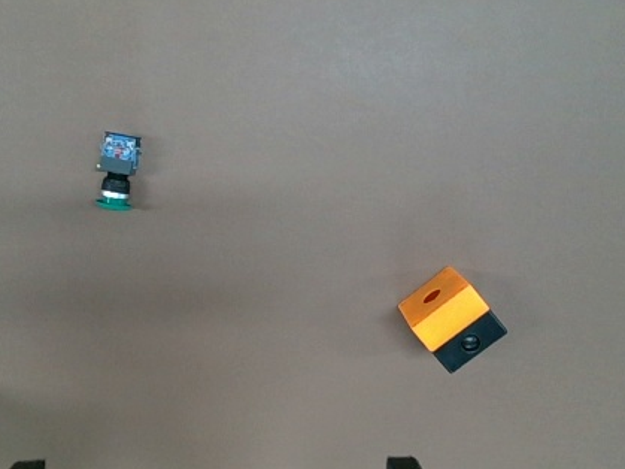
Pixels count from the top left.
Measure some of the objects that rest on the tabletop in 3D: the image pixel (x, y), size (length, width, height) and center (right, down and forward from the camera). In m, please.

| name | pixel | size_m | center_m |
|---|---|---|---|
| orange and black block | [449, 317] | [0.073, 0.071, 0.075] | [0.139, 0.083, 0.614] |

